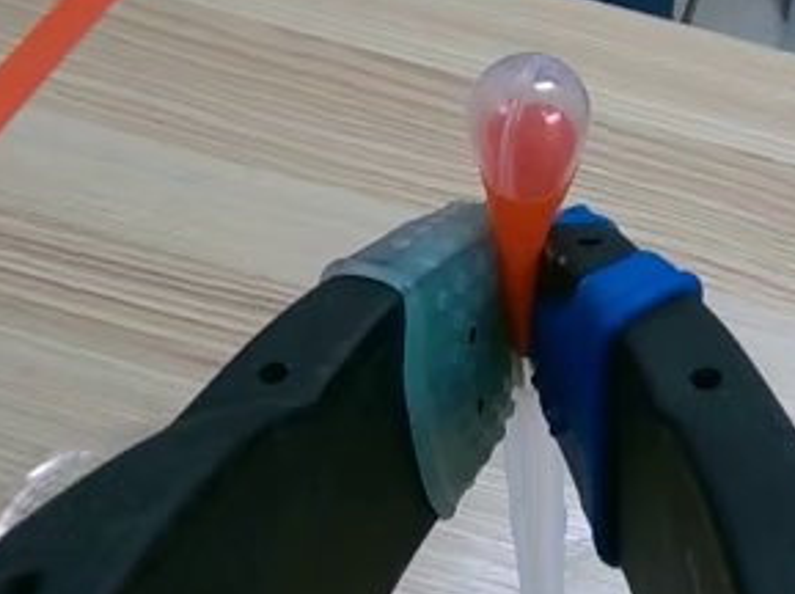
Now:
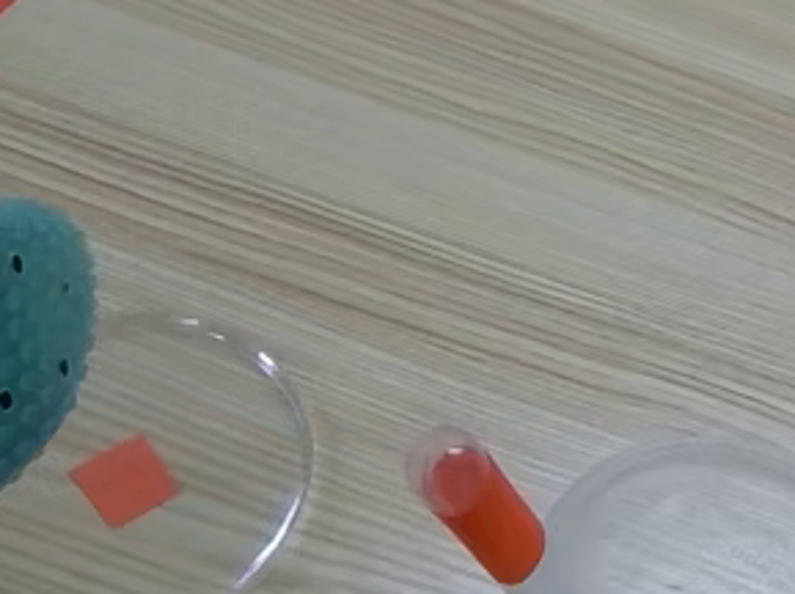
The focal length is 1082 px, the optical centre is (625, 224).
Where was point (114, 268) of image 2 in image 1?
[124, 378]
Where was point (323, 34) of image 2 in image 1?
[293, 129]
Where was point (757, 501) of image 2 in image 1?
hidden
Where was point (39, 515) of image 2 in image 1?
out of view
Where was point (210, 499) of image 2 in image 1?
hidden
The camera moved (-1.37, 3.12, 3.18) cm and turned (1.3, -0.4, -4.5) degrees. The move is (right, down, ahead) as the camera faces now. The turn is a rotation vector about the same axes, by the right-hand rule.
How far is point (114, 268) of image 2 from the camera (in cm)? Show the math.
Match in image 1: (124, 378)
Lens distortion: small
Without the rotation = (124, 378) rotated by (-1.3, 0.4, 4.5) degrees = (120, 363)
Shift in y = 363 - 268 = 95 px
Pixels from centre = 363 - 224 = 139 px
Depth = (focal length * move down - pixels from centre * move ahead) / shift = (1082 * 3.12 - 139 * 3.18) / 95 = (3375.84 - 442.02) / 95 = 2933.82 / 95 = 30.9 cm
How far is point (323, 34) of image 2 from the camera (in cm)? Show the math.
Match in image 1: (293, 129)
Lens distortion: small
Without the rotation = (293, 129) rotated by (-1.3, 0.4, 4.5) degrees = (309, 129)
Shift in y = 129 - 34 = 95 px
Pixels from centre = 129 - 224 = -95 px
Depth = (focal length * move down - pixels from centre * move ahead) / shift = (1082 * 3.12 - (-95) * 3.18) / 95 = (3375.84 - (-302.1)) / 95 = 3677.94 / 95 = 38.7 cm
